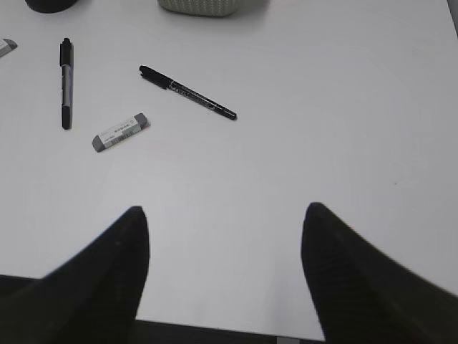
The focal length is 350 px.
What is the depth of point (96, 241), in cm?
9.3
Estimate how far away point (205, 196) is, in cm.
36.4
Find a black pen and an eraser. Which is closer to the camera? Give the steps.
Black pen: pixel (150, 74), depth ≈ 43.2 cm
Eraser: pixel (118, 132), depth ≈ 38.8 cm
Depths: 38.8 < 43.2
Closer: eraser
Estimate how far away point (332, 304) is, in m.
0.10
